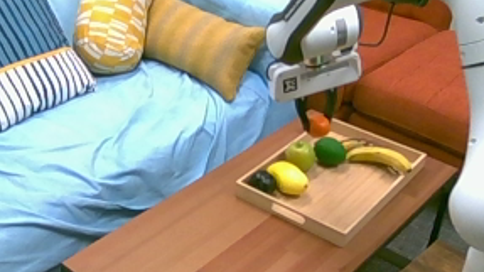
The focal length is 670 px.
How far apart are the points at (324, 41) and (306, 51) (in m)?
0.039
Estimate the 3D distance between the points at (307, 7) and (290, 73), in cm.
27.1
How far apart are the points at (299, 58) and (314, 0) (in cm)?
14.5
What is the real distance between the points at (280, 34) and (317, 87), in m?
0.241
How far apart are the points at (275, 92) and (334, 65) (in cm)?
13.6
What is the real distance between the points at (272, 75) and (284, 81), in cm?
2.8
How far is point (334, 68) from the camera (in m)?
1.386
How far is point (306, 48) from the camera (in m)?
1.192
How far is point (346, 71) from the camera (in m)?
1.396
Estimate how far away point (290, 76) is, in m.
1.368
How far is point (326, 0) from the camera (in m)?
1.053
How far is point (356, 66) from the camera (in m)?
1.394
